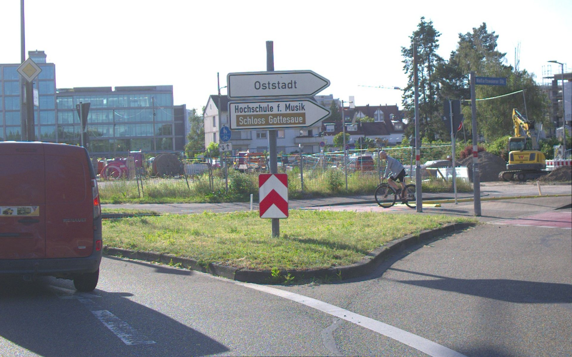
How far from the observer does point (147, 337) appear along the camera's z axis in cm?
868

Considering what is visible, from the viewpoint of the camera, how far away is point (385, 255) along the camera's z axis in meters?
14.6

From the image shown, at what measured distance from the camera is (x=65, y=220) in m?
11.1

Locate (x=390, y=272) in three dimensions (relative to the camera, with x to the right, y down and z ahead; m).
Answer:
(1.42, 1.29, 13.56)

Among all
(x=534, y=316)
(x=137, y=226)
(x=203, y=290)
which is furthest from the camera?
(x=137, y=226)

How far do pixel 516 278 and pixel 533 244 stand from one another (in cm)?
465

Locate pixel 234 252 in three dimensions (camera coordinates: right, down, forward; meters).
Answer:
(-0.73, 1.14, 15.10)

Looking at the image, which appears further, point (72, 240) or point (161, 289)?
point (161, 289)

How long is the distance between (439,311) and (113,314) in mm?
3181

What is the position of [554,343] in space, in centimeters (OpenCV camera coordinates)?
(219, 136, 827)

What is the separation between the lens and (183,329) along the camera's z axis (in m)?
9.04

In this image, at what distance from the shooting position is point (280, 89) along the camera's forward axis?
56.7 ft

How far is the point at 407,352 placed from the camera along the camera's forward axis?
7.86m

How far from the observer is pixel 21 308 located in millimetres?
10419

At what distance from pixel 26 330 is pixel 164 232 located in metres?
9.49

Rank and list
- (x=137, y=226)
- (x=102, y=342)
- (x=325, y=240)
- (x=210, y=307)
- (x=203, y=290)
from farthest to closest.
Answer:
(x=137, y=226)
(x=325, y=240)
(x=203, y=290)
(x=210, y=307)
(x=102, y=342)

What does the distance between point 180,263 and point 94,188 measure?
14.2 ft

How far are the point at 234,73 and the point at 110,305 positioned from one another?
714 cm

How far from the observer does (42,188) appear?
11.0 metres

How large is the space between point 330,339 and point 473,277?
4766mm

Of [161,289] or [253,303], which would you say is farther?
[161,289]

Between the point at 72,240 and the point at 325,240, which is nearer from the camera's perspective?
the point at 72,240

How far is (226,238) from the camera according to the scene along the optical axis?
1695 centimetres
